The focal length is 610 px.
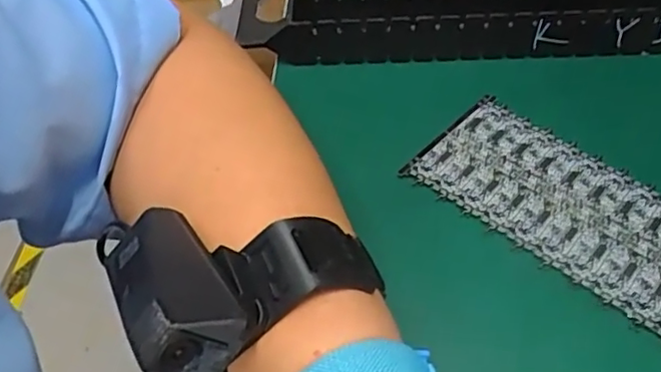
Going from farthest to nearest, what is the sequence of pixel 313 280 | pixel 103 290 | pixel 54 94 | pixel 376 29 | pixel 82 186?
pixel 103 290 > pixel 376 29 > pixel 82 186 > pixel 54 94 > pixel 313 280

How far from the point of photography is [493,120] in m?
0.349

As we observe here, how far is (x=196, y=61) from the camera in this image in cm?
30.0

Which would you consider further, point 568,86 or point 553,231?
point 568,86

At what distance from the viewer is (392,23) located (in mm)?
378

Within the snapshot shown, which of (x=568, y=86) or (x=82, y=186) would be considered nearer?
(x=82, y=186)

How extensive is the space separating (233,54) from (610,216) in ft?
0.677

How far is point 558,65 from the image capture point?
396mm

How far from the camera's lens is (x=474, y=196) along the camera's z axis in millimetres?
317

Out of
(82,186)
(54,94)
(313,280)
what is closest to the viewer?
(313,280)

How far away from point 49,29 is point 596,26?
12.17 inches

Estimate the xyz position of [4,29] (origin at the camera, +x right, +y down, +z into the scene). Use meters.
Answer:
(-0.120, -0.058, 0.237)

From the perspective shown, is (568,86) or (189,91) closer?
(189,91)

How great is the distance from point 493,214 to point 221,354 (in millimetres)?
173

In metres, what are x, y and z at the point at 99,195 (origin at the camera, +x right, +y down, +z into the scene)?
(-0.105, 0.004, 0.288)

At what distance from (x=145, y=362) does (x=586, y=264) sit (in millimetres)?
206

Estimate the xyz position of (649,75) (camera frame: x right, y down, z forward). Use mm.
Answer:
(216, -75, 400)

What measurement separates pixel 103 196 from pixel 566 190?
22.9 centimetres

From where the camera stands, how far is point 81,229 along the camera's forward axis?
298 mm

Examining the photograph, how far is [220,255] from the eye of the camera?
0.220 meters

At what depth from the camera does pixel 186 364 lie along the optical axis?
0.593 ft

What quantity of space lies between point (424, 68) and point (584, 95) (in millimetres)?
118

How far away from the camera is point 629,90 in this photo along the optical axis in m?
0.409
